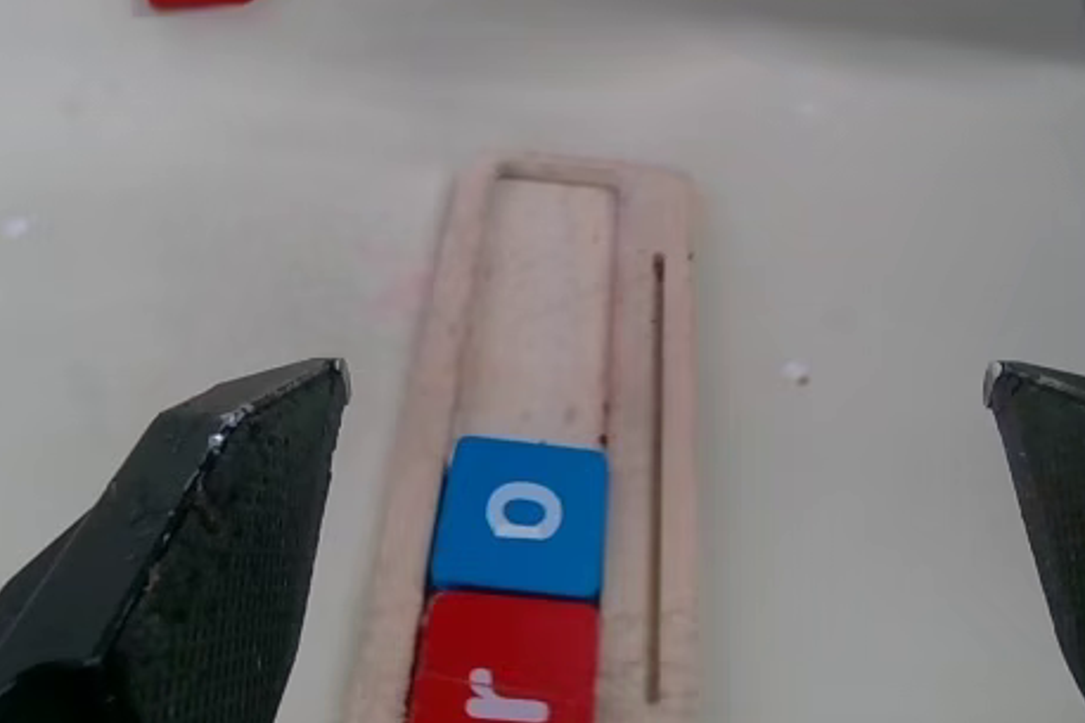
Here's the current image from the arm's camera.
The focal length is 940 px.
true distance the blue block at [524, 503] to the wooden tray at [562, 309] - 5.1 centimeters.
width (the blue block at [524, 503]) - 3.1 centimeters.
